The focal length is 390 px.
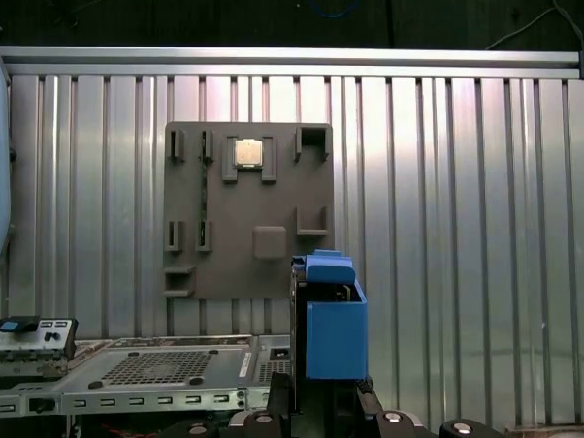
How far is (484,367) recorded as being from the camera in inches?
18.78

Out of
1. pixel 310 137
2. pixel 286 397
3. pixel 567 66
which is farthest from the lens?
pixel 567 66

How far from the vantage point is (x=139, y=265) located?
46.8 cm

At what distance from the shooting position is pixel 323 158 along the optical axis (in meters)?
0.474

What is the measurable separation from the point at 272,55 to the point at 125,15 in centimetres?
104.3

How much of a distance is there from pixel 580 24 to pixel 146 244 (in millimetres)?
1672

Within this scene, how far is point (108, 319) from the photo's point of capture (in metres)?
0.464

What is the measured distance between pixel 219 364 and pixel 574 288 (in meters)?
0.458

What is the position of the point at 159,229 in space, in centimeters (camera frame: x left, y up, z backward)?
(16.2, -1.3, -47.3)

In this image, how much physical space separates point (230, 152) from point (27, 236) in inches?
10.49

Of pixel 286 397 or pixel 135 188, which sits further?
pixel 135 188

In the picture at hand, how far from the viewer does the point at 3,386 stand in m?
0.330

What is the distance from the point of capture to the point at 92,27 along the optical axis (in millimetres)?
1257

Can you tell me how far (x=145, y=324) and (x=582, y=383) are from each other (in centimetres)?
56.1

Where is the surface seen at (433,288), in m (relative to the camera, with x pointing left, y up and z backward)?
(-0.179, -0.088, -0.480)

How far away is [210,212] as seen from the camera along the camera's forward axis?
469 millimetres

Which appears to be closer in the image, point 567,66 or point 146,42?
point 567,66

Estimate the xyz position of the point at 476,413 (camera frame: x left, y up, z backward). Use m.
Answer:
(-0.235, -0.247, -0.474)

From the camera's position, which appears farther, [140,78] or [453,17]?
[453,17]

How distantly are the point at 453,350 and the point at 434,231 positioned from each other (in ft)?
0.503

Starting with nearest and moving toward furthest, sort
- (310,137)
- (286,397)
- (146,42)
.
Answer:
(286,397) → (310,137) → (146,42)

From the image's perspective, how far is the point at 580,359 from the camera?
48.2 cm

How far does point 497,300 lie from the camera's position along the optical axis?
1.581 feet
